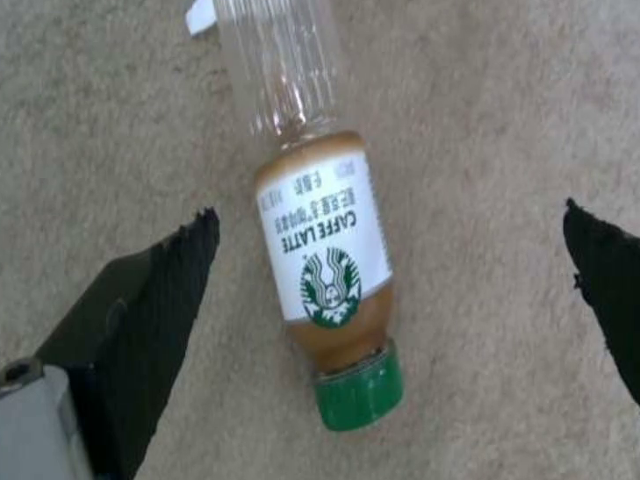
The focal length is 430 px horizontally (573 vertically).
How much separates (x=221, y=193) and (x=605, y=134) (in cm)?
23.3

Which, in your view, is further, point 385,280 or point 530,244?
point 530,244

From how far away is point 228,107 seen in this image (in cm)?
21.1

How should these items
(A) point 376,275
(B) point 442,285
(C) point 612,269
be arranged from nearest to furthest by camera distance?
(C) point 612,269
(A) point 376,275
(B) point 442,285

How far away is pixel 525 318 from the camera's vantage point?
0.759 ft

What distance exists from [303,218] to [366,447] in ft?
0.322

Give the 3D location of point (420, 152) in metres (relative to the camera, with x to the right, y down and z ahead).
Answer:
(0.055, -0.036, 0.227)

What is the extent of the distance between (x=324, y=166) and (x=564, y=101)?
0.568ft

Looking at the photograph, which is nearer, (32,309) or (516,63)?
(32,309)

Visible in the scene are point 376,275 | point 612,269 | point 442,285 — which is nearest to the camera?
point 612,269

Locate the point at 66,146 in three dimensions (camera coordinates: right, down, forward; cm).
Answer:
(-11.1, -3.1, 19.7)

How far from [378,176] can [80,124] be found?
0.458 ft

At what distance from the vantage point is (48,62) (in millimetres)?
199

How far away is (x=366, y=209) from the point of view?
177mm

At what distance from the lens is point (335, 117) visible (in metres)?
0.203

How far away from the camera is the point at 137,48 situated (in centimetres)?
20.5

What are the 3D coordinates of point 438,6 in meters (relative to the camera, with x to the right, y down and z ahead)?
(0.068, -0.100, 0.236)

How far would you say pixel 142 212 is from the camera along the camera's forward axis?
201 millimetres

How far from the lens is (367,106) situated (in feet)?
0.730

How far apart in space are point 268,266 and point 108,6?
4.58 inches

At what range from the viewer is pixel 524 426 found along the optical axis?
22.6cm

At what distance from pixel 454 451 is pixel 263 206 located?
13.7 cm

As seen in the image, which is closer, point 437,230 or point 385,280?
point 385,280
